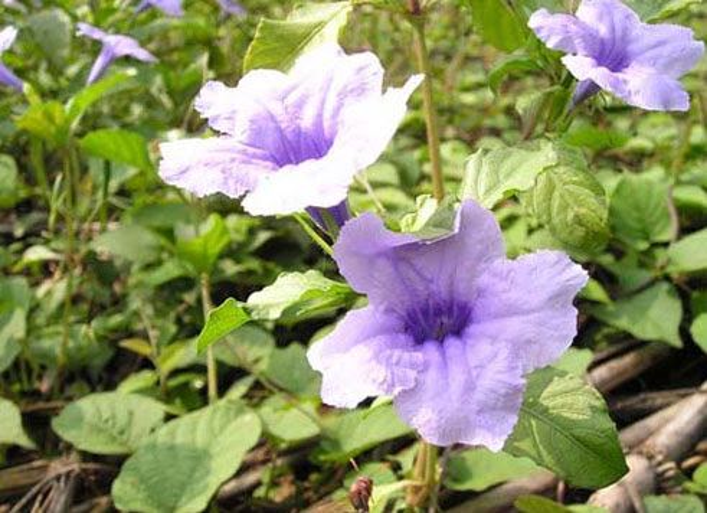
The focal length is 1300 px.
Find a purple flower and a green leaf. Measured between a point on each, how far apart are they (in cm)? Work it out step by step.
Purple flower: pixel (447, 324), depth ≈ 23.5 cm
Green leaf: pixel (568, 431), depth ≈ 24.8 cm
Offset across the image ≈ 3.2 cm
Depth offset = 24.8 - 23.5 = 1.3 cm
Distance = √(offset across the image² + depth offset²) = √(3.2² + 1.3²) = 3.5 cm
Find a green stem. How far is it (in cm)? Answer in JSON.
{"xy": [69, 250], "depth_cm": 40.2}
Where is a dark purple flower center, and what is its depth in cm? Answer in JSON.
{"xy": [437, 320], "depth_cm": 23.6}
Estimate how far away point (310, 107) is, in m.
0.241
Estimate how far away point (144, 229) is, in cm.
42.9
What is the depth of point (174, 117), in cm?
50.1
